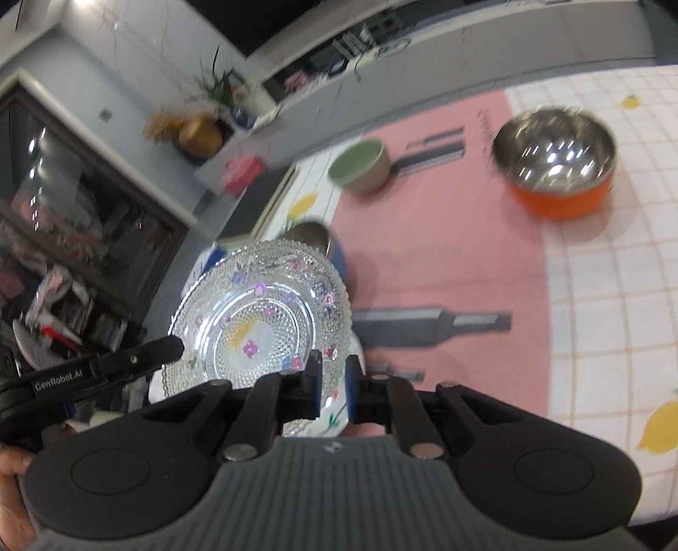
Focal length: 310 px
Is the spot at 419,74 located more distant from the camera compared to the spot at 134,269? (yes/no) No.
Quick one: depth of the spot at 296,296? A rough figure will do. 0.20 meters.
Depth-wise, the spot at 545,159 or the spot at 430,56: which comes first? The spot at 545,159.
What distance is the spot at 422,150 from the camera at? A rough figure will do. 0.44 meters.
Estimate depth: the spot at 210,90. A rough figure will do. 1.69 meters.
